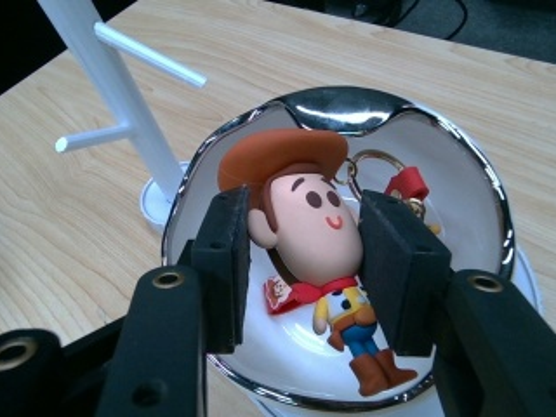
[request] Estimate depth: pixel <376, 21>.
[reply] approximately 141.8 centimeters
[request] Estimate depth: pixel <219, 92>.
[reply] approximately 35.0 centimeters
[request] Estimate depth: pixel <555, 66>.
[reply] approximately 29.2 centimeters
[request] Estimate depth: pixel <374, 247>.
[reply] approximately 8.8 centimeters
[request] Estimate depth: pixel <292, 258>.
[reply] approximately 9.0 centimeters
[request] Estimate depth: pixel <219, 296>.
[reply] approximately 7.4 centimeters
